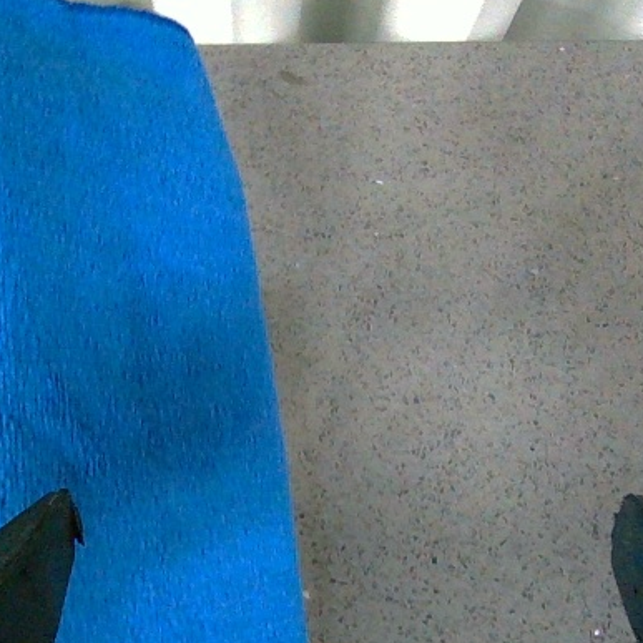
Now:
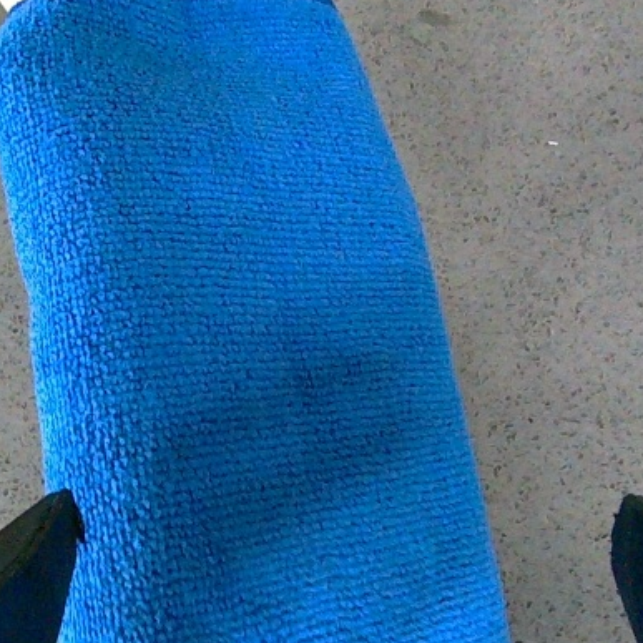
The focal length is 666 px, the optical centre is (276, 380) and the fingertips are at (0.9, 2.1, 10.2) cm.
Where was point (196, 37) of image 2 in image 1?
[79, 39]
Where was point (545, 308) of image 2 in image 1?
[366, 308]
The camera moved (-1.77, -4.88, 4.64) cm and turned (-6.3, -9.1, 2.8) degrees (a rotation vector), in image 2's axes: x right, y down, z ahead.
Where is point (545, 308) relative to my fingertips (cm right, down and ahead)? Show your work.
Match in image 1: (366, 308)
Lens distortion: small
Without the rotation = (366, 308) rotated by (6.3, 9.1, -2.8) degrees = (474, 221)
Parallax in y = 221 − 308 = -87 px
Pixels from centre = 221 − 380 = -159 px
Depth = (focal length × move down − pixels from centre × move ahead) ÷ parallax = (666 × (-4.88) − (-159) × 4.64) ÷ (-87) = (-3250.08 − (-737.76)) ÷ (-87) = -2512.32 ÷ (-87) = 28.9 cm
Right of the camera = (x − centre x) × depth ÷ focal length = (545 − 276) × 28.9 ÷ 666 = 11.7 cm
Down from the camera = (y − centre y) × depth ÷ focal length = (308 − 380) × 28.9 ÷ 666 = -3.1 cm
From the fingertips = (right, down, depth) − fingertips = (11.7, -3.1, 28.9) − (0.9, 2.1, 10.2) = (10.8, -5.2, 18.7) cm
Between the fingers? no
